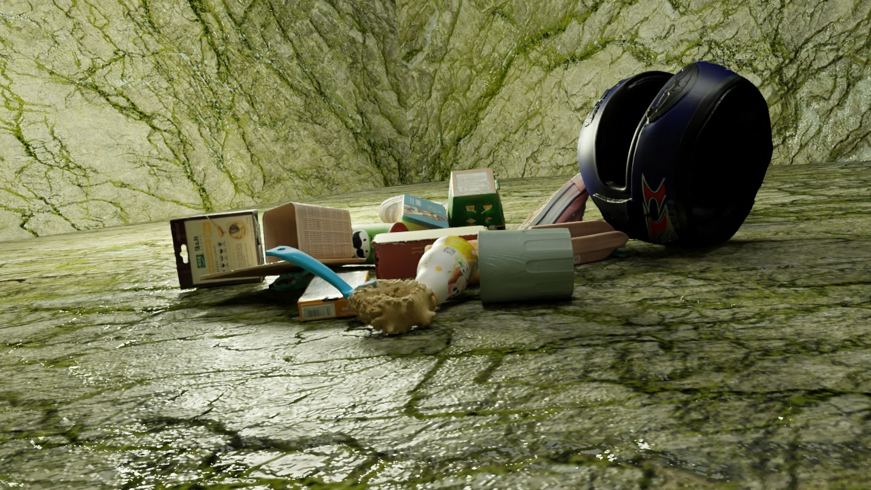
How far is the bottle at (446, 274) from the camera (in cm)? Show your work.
Edge pixels: (422, 283), (468, 241)
Real size ≈ 7.4 cm
Size in the image = √((468 - 422)² + (283 - 241)²) = 62 px
Focal length ≈ 620 px
Distance from the camera = focal length × real size / size in the image = 620 × 7.4 / 62 = 74.0 cm
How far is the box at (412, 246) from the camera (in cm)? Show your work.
Edge pixels: (373, 238), (486, 228)
Real size ≈ 16.2 cm
Size in the image = √((486 - 373)² + (238 - 228)²) = 113 px
Distance from the camera = focal length × real size / size in the image = 620 × 16.2 / 113 = 88.9 cm
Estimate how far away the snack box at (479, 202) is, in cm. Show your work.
Edge pixels: (487, 168), (488, 229)
Real size ≈ 11.3 cm
Size in the image = √((488 - 487)² + (229 - 168)²) = 61 px
Distance from the camera = focal length × real size / size in the image = 620 × 11.3 / 61 = 114.9 cm
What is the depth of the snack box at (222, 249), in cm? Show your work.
Edge pixels: (174, 255), (262, 245)
Real size ≈ 14.0 cm
Size in the image = √((262 - 174)² + (255 - 245)²) = 89 px
Distance from the camera = focal length × real size / size in the image = 620 × 14.0 / 89 = 97.5 cm
